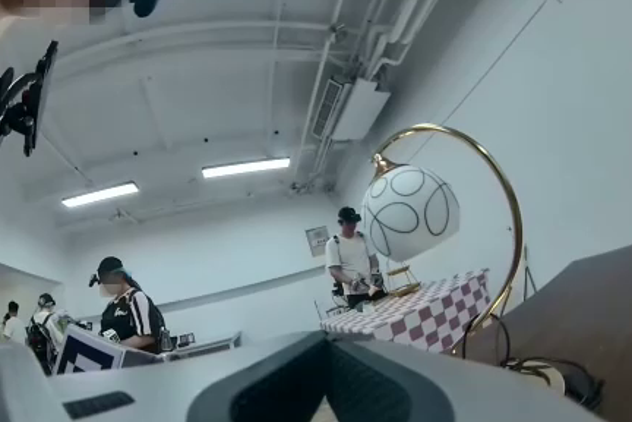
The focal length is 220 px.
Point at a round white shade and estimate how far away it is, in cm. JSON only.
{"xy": [410, 211], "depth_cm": 23.2}
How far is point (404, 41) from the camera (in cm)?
160.2
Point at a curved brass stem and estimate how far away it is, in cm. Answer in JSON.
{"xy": [378, 158], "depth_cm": 31.3}
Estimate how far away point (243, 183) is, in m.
3.740
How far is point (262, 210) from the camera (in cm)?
401.4
